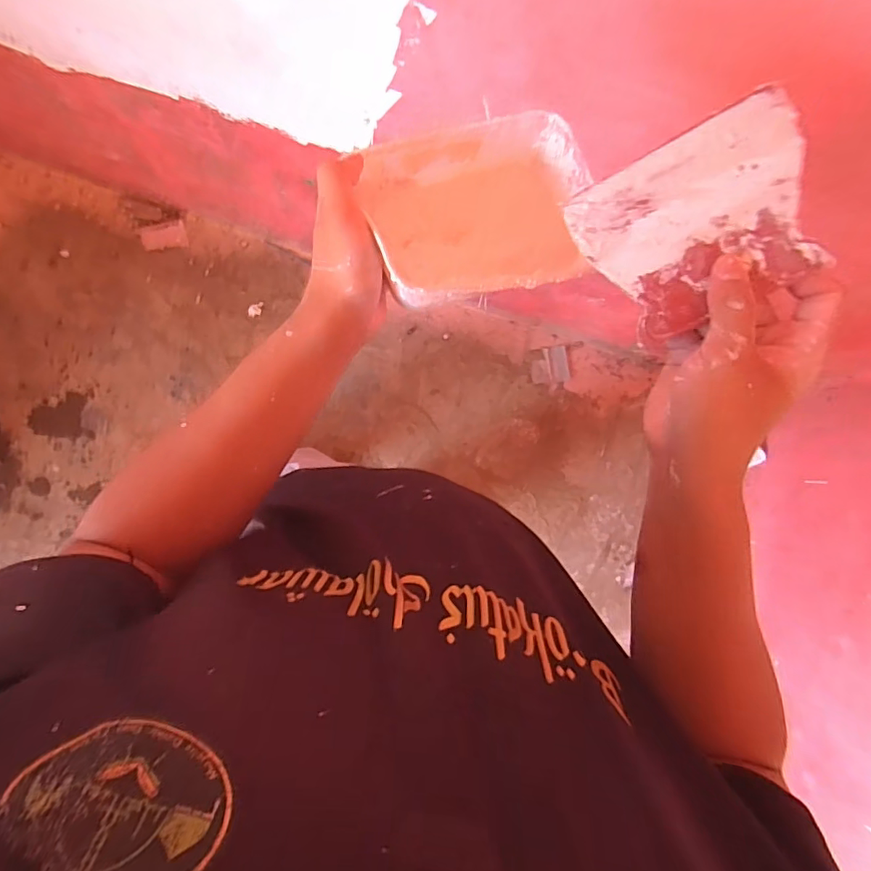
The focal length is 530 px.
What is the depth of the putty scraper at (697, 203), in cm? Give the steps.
Edge pixels: (580, 252), (801, 124)
Real span ≈ 15.0 cm
Span in the image = sqrt((801 - 580)^2 + (252 - 124)^2) = 255 px
Depth = focal length * real span / span in the image = 530 * 15.0 / 255 = 31.2 cm
